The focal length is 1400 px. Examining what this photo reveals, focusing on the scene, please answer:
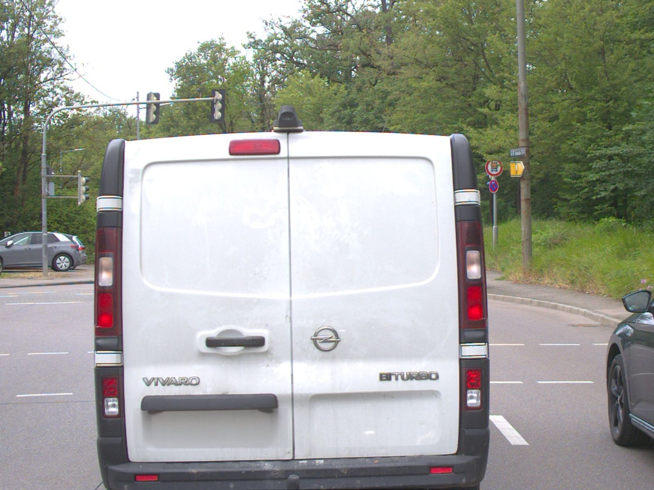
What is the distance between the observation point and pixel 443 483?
19.6 ft

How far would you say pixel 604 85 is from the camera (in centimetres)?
3950

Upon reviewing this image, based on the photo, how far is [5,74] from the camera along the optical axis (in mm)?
62789

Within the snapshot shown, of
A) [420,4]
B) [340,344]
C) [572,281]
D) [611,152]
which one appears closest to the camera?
[340,344]

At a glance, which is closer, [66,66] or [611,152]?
[611,152]

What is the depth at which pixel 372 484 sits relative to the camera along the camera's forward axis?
592 centimetres

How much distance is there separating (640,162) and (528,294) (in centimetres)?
1290

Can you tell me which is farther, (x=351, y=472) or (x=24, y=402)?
(x=24, y=402)

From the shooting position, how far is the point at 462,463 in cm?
612

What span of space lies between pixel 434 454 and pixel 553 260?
26419 millimetres

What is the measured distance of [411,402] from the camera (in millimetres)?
6087

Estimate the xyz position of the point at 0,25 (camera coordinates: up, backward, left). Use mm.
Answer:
(9835, -63184, 14681)

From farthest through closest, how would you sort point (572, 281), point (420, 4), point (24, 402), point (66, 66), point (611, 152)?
1. point (420, 4)
2. point (66, 66)
3. point (611, 152)
4. point (572, 281)
5. point (24, 402)

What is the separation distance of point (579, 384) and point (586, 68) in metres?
27.1

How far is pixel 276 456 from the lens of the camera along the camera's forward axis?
6073 mm

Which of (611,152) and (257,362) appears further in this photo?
(611,152)

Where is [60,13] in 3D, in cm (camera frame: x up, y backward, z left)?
(1034, -6299, 1197)

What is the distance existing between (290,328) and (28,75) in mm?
59117

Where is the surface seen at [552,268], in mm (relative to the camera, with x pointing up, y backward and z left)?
(-541, -32039, -5176)

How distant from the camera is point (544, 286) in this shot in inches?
1183

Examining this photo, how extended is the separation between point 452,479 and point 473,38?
59.1 m

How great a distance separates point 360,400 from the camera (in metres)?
6.06

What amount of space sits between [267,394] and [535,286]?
973 inches
